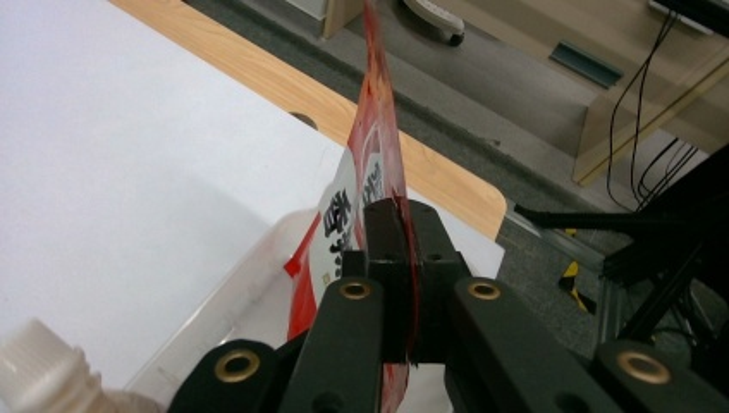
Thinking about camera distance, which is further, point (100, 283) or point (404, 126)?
point (404, 126)

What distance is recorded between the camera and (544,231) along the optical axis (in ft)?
4.089

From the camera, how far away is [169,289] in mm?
269

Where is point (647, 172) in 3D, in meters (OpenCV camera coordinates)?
(1.029, -0.120, 1.344)

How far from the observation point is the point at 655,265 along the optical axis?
109.6 cm

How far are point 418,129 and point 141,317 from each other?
122.8cm

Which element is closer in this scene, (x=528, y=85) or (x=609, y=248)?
(x=609, y=248)

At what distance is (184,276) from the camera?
0.277 metres

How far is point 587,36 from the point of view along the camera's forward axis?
3.583ft

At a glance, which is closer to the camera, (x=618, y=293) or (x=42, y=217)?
(x=42, y=217)

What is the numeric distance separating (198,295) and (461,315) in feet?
0.826

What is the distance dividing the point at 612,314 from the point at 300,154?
119.8cm

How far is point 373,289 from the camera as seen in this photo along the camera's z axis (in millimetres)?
72

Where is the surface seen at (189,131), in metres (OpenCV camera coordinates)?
(-0.164, -0.070, 0.351)

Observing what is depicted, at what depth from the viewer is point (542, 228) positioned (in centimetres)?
124.0

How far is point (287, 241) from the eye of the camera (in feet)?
0.926

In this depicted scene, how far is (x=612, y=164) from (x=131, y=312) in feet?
4.824
